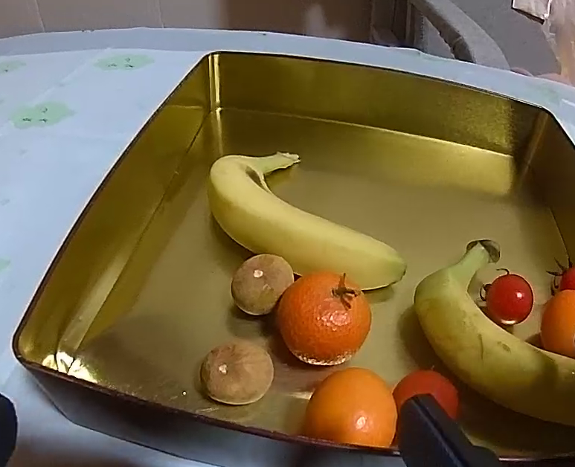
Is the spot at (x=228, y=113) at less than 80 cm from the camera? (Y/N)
Y.
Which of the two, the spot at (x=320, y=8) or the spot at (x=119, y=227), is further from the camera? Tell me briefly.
Probably the spot at (x=320, y=8).
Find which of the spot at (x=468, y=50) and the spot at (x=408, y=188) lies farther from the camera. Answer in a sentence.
The spot at (x=468, y=50) is the farther one.
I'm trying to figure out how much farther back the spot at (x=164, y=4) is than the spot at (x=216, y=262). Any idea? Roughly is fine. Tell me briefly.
About 94 cm further away.
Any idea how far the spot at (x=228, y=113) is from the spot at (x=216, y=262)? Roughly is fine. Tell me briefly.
Looks like 16 cm.
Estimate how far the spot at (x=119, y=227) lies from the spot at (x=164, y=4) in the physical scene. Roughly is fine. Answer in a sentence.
I get 119 cm.
